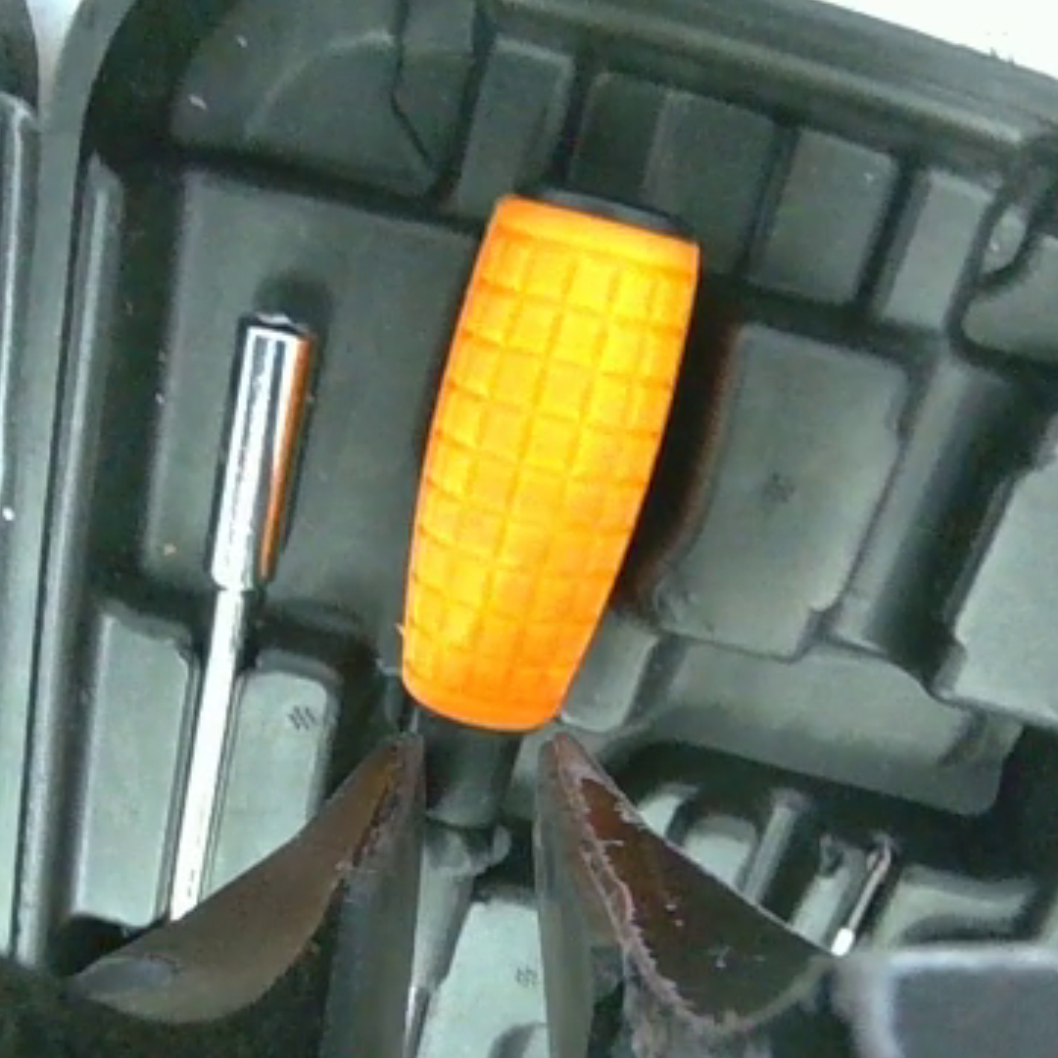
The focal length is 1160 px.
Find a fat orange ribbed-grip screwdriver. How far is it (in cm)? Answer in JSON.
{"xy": [580, 298], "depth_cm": 12.5}
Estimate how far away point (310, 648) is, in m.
0.154
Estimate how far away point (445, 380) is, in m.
0.137
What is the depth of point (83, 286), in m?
0.130
